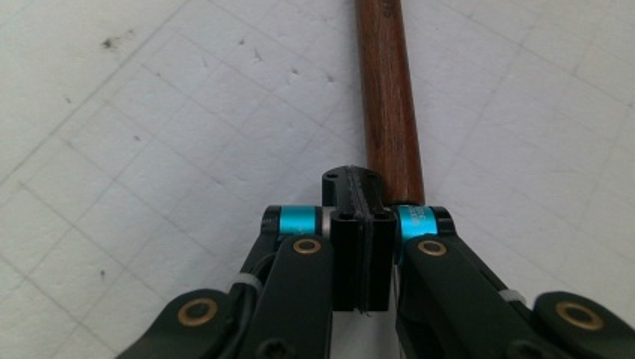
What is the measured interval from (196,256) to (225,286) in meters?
0.014

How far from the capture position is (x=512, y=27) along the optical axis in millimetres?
138

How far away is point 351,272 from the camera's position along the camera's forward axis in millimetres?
76

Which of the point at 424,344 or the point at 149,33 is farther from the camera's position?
the point at 149,33

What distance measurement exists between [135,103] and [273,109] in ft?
0.169

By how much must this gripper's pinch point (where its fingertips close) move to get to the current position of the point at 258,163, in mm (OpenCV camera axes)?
(-31, -13, 3)

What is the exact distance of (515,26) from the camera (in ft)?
0.454

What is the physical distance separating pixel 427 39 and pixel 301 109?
62 millimetres

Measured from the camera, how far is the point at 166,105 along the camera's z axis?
122 mm

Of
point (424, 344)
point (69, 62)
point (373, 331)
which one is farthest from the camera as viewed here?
point (69, 62)

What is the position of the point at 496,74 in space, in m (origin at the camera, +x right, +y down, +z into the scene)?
(0.073, -0.043, 0.131)

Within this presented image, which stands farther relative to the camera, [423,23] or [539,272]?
[423,23]

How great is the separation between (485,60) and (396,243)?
0.325 ft

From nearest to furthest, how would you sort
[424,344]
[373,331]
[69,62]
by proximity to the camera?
[424,344] < [373,331] < [69,62]

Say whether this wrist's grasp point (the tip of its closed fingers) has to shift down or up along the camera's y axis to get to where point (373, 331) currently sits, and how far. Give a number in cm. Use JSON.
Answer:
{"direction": "down", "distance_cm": 4.0}

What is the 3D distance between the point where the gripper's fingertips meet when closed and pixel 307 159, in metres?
0.020

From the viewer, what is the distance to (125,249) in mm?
106

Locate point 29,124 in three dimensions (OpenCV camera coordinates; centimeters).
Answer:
(-10.5, -2.0, 11.7)

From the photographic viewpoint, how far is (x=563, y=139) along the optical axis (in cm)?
12.4

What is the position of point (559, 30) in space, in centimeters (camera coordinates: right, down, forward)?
(10.4, -6.4, 13.9)

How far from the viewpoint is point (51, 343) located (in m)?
0.097

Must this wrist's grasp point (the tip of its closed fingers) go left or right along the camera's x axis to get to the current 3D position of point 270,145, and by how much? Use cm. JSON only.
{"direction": "left", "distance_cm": 2.7}

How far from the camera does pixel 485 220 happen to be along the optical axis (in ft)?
0.373

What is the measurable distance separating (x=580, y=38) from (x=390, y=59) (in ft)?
0.323

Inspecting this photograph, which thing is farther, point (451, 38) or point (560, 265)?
point (451, 38)

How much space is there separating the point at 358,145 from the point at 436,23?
67 millimetres

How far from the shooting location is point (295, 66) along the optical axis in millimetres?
129
